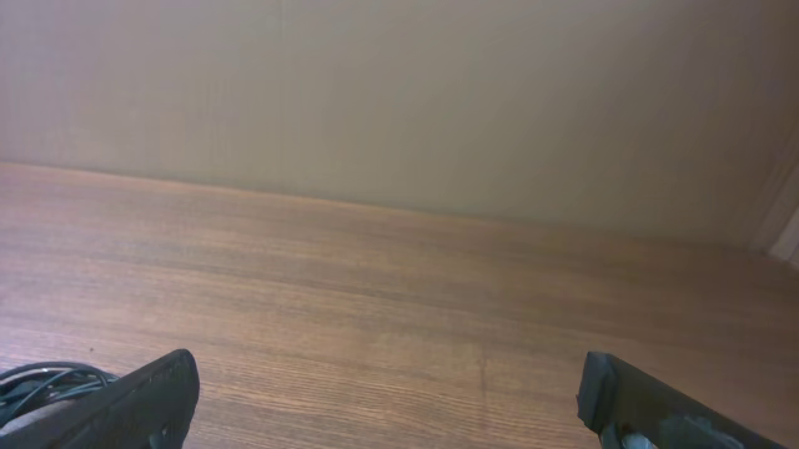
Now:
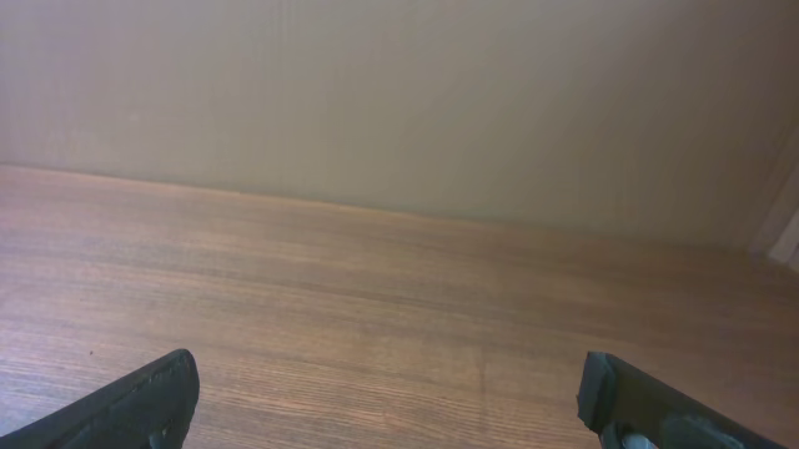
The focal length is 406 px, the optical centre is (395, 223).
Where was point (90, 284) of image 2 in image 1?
[90, 281]
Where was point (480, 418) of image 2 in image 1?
[480, 415]
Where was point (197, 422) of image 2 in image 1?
[198, 418]
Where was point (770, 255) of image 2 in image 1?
[772, 252]
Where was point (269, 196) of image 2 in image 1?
[269, 193]
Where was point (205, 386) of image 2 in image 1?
[205, 382]
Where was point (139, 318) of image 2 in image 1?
[139, 315]
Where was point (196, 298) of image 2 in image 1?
[196, 295]
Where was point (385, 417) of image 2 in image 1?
[385, 413]
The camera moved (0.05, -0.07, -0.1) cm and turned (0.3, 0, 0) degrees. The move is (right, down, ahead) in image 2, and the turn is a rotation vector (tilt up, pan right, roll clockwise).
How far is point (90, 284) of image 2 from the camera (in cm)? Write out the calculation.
Same point in image 1: (90, 281)
Lens distortion: small
Corrected for the turn = (90, 281) rotated by (-0.3, 0, 0) degrees = (90, 283)
Parallax in y = 283 - 284 = -1 px, too small to triangulate
Depth ≈ 40.1 cm
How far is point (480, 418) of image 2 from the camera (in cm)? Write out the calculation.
Same point in image 1: (480, 415)
Lens distortion: small
Corrected for the turn = (480, 415) rotated by (-0.3, 0, 0) degrees = (480, 418)
Parallax in x = 480 - 480 = 0 px, too small to triangulate
Depth ≈ 30.1 cm
